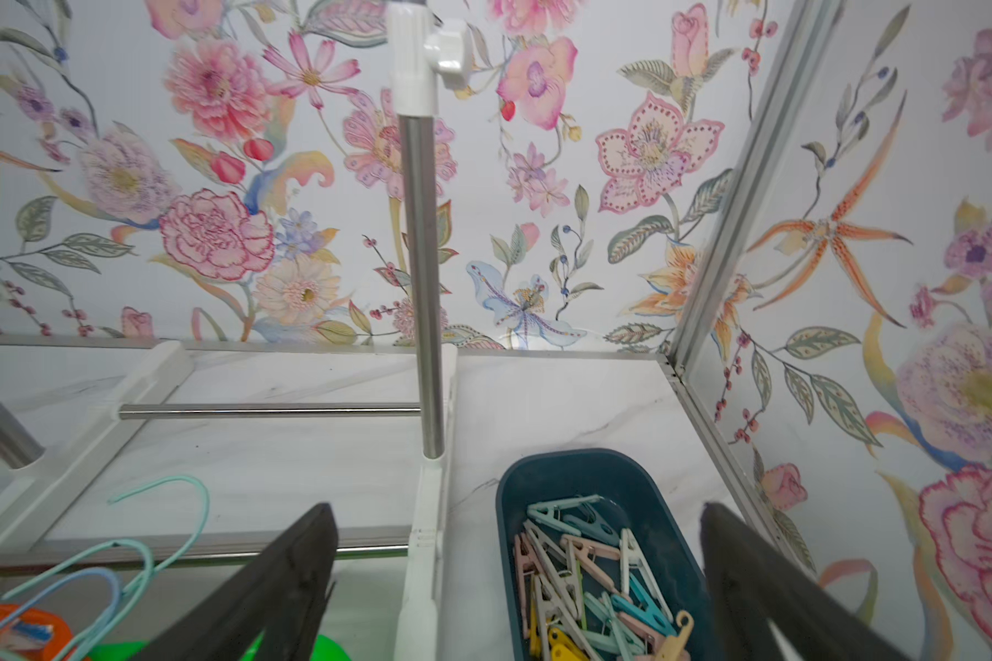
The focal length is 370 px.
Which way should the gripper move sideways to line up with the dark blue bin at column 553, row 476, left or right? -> right
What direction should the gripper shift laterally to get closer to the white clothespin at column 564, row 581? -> right
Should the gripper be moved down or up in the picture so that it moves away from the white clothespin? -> up
